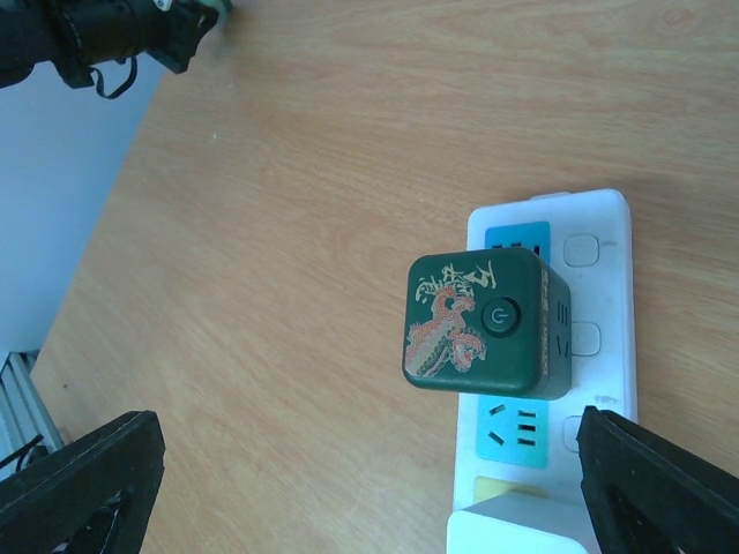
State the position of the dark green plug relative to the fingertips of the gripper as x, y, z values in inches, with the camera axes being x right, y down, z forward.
1.8, -0.5, 2.9
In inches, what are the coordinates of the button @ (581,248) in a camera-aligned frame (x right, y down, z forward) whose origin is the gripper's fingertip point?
4.0, -1.8, 4.7
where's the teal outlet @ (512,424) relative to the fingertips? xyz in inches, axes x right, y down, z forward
2.7, 1.5, 4.6
